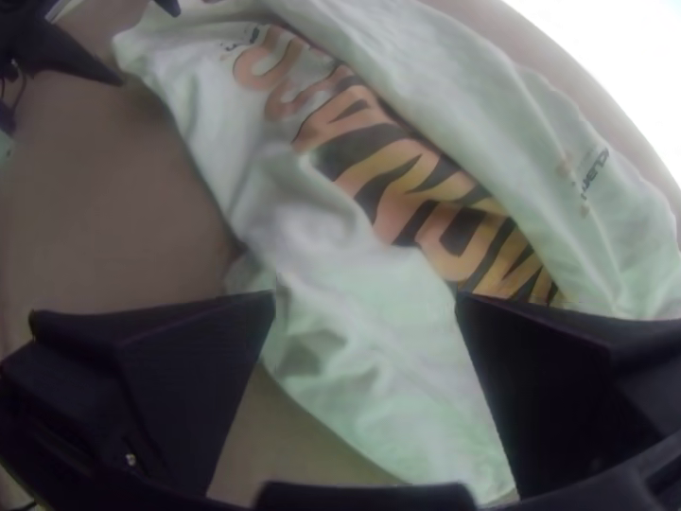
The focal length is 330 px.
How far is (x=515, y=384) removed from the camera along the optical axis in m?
0.07

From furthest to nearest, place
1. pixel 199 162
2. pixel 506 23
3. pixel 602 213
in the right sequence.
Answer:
1. pixel 506 23
2. pixel 199 162
3. pixel 602 213

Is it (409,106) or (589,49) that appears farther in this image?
(589,49)

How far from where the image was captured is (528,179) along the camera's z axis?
188 mm

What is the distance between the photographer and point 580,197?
177 millimetres

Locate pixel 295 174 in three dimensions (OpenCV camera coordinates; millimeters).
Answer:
(-28, -49, 193)

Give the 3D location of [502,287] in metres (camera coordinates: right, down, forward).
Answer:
(0.110, 0.024, 0.203)

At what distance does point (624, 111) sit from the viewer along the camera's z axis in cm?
25.2

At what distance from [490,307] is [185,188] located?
0.22 m

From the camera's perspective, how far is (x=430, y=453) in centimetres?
18.1

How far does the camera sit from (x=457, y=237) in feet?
0.66

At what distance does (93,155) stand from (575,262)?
41.1 centimetres

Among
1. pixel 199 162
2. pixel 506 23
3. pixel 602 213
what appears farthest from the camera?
pixel 506 23

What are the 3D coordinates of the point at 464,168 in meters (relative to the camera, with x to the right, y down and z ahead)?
(0.084, -0.057, 0.202)

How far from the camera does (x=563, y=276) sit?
182mm

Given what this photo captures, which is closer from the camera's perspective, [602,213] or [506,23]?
[602,213]

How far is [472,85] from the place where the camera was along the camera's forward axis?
0.22 m

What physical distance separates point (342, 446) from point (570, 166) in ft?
0.81

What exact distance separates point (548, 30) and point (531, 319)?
1.412ft

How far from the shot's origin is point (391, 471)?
178mm

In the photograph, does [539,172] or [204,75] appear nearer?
[539,172]

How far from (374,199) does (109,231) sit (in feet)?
0.70

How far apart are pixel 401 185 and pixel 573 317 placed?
15.2 centimetres
